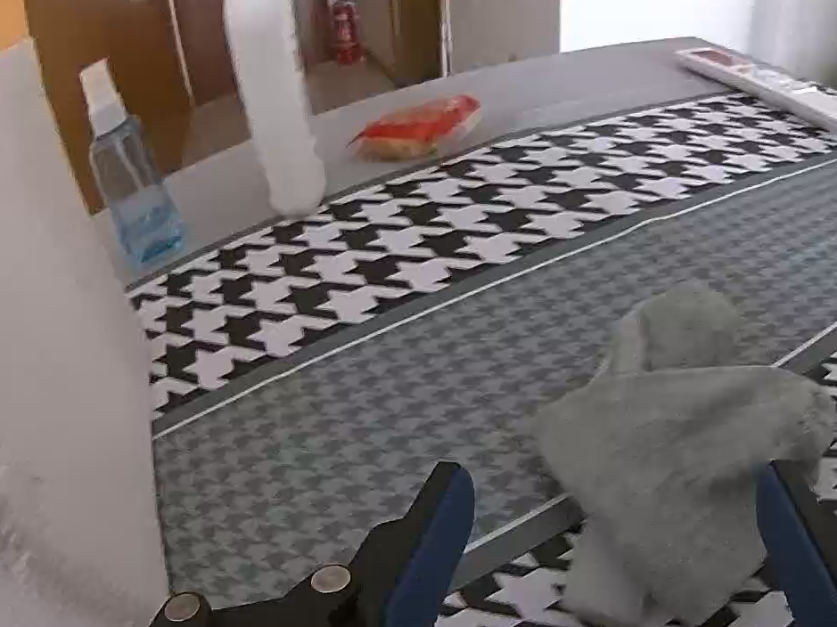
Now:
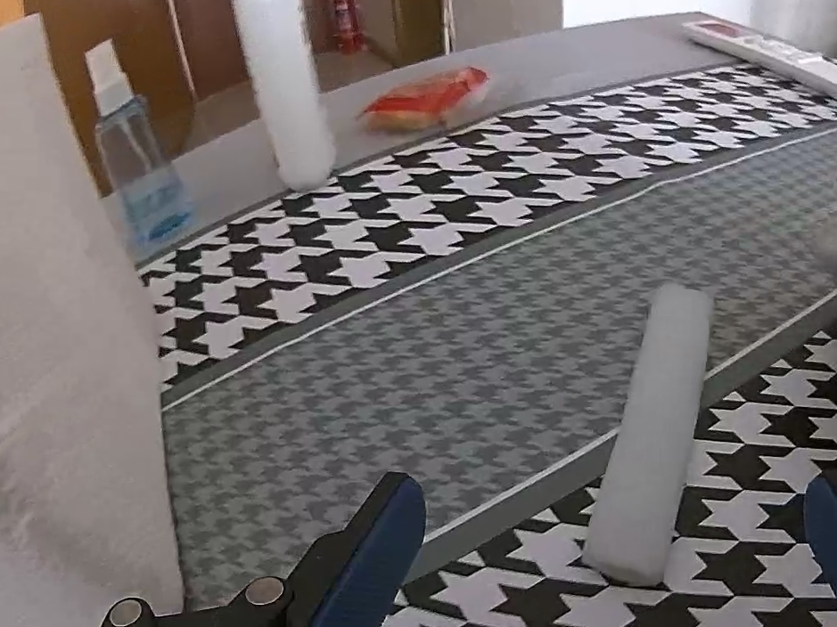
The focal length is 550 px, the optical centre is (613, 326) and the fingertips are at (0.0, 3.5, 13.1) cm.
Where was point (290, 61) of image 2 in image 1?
[281, 88]
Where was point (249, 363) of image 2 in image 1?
[238, 395]
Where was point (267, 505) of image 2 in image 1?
[256, 540]
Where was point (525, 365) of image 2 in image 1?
[508, 408]
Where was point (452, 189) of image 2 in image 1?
[441, 222]
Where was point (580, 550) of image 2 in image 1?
[558, 595]
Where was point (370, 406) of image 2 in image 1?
[355, 445]
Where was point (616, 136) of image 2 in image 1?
[606, 170]
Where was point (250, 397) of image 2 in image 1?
[238, 430]
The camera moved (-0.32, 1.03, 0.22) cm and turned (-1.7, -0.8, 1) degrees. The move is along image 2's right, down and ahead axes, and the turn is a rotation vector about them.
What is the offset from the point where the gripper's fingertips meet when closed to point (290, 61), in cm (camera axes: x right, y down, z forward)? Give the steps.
In image 1: (281, 88)
Lens distortion: too large to triangulate
Estimated depth ≈ 22.2 cm
Right of the camera ≈ -16.6 cm
Down from the camera ≈ -13.6 cm
From the fingertips = (right, down, depth) - fingertips = (-16.6, -13.6, 22.2) - (0.0, 3.5, 13.1) = (-16.6, -17.1, 9.1) cm
Between the fingers? no
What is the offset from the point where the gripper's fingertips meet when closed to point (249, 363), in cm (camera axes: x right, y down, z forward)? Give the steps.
In image 1: (238, 395)
Lens distortion: too large to triangulate
Estimated depth ≈ 18.3 cm
Right of the camera ≈ -14.4 cm
Down from the camera ≈ 1.5 cm
From the fingertips = (right, down, depth) - fingertips = (-14.4, 1.5, 18.3) - (0.0, 3.5, 13.1) = (-14.4, -2.0, 5.2) cm
Between the fingers? no
